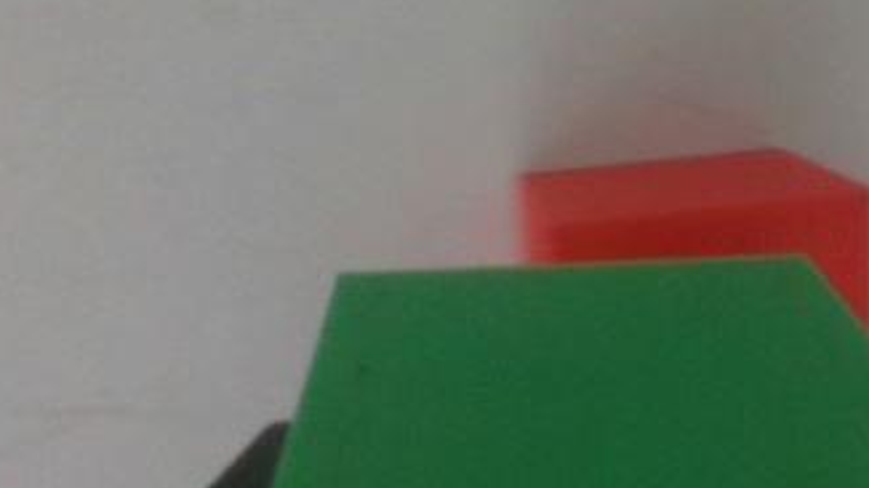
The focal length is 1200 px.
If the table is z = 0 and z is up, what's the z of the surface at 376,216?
Its height is 0.0 cm.

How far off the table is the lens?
The camera is at 22.0 cm.

